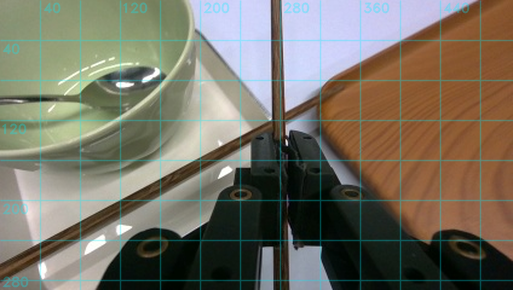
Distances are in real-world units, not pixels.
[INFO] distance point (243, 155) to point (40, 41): 0.135 m
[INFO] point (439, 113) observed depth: 0.169 m
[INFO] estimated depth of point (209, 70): 0.186 m
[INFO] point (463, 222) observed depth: 0.135 m
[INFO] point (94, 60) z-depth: 0.169 m
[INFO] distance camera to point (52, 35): 0.153 m
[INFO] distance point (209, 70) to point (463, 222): 0.177 m
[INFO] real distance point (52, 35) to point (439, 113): 0.244 m
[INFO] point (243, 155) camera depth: 0.158 m
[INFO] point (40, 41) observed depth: 0.151 m
